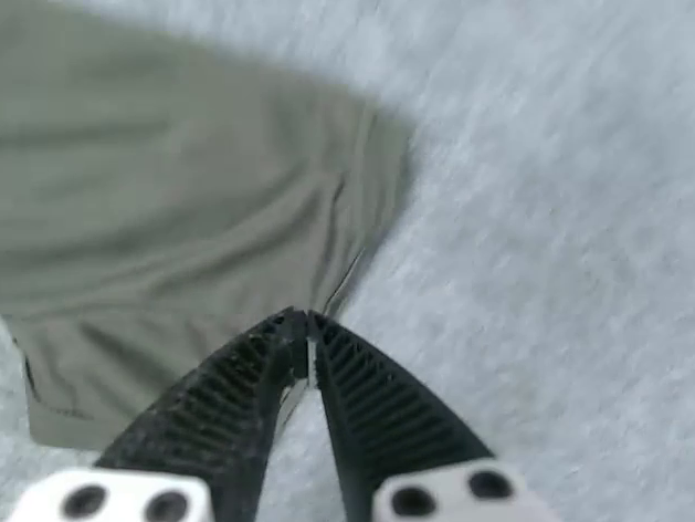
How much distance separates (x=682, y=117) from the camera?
280 millimetres

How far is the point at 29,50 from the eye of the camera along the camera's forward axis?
0.746 feet

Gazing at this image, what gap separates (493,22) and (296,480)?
0.859 ft

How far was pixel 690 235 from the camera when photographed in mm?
294

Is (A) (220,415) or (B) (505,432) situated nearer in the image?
(A) (220,415)

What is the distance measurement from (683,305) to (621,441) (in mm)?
89

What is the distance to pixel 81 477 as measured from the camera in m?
0.075

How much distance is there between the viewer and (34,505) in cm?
7.0

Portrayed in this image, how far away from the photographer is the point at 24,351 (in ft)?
0.794

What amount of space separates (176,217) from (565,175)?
205mm

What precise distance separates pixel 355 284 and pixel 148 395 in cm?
11.8

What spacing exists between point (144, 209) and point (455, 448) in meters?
0.203

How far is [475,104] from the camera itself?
0.851 ft

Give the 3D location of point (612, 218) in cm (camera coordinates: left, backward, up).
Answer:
(-14.8, -28.4, 2.4)

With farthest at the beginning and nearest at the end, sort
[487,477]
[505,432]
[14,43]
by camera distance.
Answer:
[505,432] > [14,43] > [487,477]

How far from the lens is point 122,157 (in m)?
0.238

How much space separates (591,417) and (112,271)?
280mm

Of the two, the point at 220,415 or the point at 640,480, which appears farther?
the point at 640,480

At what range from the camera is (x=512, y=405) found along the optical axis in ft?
0.955

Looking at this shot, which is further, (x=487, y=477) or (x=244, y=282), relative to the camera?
(x=244, y=282)

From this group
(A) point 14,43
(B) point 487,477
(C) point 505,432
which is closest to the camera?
(B) point 487,477

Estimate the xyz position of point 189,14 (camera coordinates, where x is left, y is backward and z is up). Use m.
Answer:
(0.074, -0.234, 0.115)

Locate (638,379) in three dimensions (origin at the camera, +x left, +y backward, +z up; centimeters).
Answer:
(-17.3, -30.4, -7.1)
